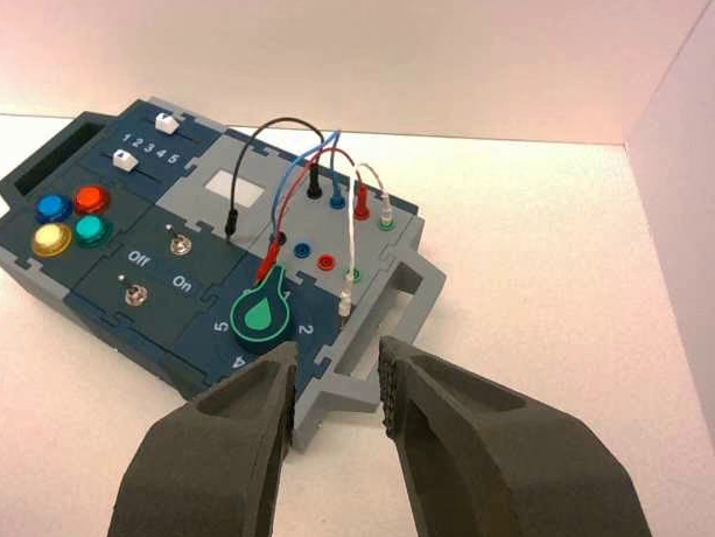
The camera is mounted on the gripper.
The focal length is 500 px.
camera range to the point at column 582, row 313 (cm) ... 47.2
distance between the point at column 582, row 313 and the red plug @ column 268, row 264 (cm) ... 29.5
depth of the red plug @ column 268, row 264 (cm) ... 35.7
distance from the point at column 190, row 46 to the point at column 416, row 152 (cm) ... 27.2
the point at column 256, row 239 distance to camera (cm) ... 39.8
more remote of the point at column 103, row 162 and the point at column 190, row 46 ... point at column 190, row 46
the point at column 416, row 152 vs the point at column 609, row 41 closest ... point at column 609, row 41
